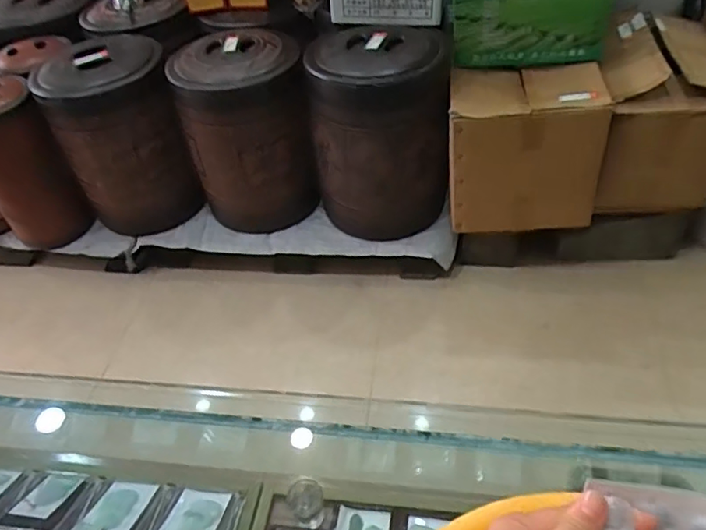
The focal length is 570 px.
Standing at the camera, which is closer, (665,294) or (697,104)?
(697,104)

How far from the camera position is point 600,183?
153.4 cm

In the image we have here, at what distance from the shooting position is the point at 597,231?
5.552 feet

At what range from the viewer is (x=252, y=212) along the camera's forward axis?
1.831 m

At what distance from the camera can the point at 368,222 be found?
5.800 feet

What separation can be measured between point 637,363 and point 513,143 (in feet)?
2.286

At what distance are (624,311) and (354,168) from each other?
0.904 metres

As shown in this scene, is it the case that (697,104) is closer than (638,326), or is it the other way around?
(697,104)

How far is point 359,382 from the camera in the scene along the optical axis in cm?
169.8

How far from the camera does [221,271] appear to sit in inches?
75.24

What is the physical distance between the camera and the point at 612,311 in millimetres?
1703

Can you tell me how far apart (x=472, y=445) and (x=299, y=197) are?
1.408 metres

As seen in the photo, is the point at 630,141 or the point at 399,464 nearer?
the point at 399,464

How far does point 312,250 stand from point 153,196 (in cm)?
54.4

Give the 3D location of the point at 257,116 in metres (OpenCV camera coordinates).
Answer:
(-0.278, -0.433, 1.666)

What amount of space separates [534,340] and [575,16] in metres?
0.880

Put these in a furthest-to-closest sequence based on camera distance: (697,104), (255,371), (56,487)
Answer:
(255,371) > (697,104) > (56,487)

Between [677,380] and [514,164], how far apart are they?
0.717 meters

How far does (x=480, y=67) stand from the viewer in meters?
1.575

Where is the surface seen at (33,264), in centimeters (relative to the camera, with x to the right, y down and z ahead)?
(-115.9, -0.1, 207.7)

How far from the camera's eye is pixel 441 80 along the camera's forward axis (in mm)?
1547

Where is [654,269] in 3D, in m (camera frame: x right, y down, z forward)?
(0.929, 0.013, 1.758)

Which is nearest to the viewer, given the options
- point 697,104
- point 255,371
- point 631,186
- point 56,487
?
point 56,487
